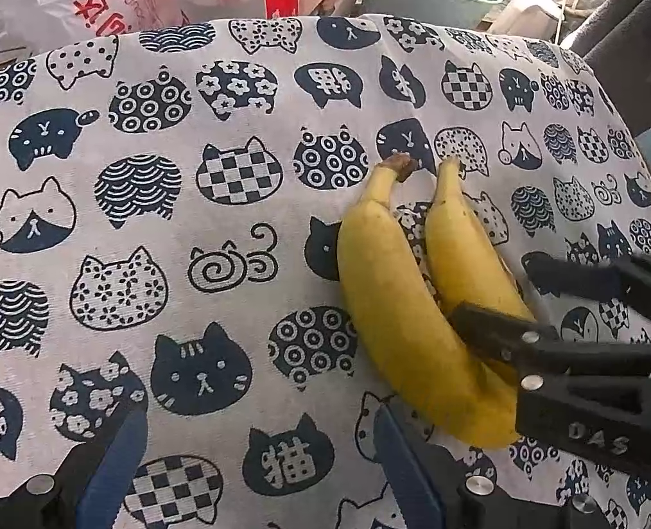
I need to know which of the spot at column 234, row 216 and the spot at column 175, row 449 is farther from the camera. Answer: the spot at column 234, row 216
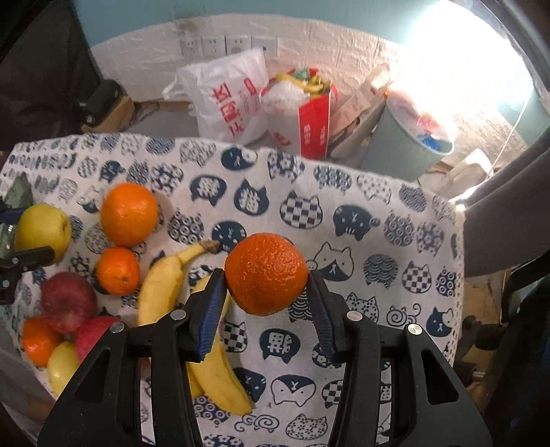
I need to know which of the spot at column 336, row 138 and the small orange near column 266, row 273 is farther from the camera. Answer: the spot at column 336, row 138
